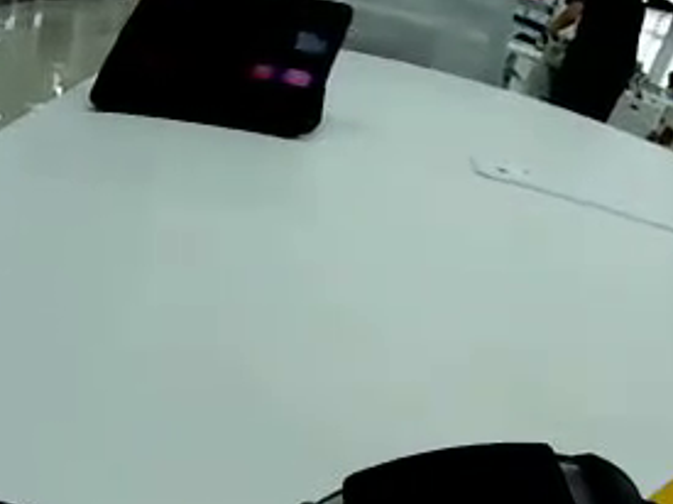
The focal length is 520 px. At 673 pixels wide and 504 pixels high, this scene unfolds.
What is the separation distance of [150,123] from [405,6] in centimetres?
79.7

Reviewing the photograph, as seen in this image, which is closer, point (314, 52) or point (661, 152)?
point (314, 52)

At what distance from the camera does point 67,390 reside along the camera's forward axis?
0.191 meters

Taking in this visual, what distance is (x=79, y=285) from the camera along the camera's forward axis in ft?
0.819

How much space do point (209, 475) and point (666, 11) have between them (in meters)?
7.320

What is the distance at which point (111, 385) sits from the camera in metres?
0.196

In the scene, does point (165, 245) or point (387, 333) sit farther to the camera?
point (165, 245)

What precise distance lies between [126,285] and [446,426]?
0.173m

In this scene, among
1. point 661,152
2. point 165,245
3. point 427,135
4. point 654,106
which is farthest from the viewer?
point 654,106

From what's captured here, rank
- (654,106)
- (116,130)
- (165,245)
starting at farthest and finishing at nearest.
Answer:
(654,106) > (116,130) > (165,245)

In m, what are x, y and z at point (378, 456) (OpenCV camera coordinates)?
(0.013, 0.076, 0.184)

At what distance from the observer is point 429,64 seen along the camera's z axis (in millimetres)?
1121

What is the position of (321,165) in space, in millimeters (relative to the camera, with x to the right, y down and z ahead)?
(-14, -71, 426)

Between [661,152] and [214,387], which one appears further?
[661,152]

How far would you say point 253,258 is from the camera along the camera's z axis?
0.953ft

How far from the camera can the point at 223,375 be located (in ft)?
0.691

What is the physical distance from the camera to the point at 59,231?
29.0 centimetres

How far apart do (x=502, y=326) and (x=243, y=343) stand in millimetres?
139

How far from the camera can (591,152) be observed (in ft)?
2.366

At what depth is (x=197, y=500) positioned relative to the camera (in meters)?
0.158

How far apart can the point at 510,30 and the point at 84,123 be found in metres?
0.975

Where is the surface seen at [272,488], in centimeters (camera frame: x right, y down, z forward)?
(-2.6, 7.9, 16.6)

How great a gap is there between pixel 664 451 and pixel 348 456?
154mm
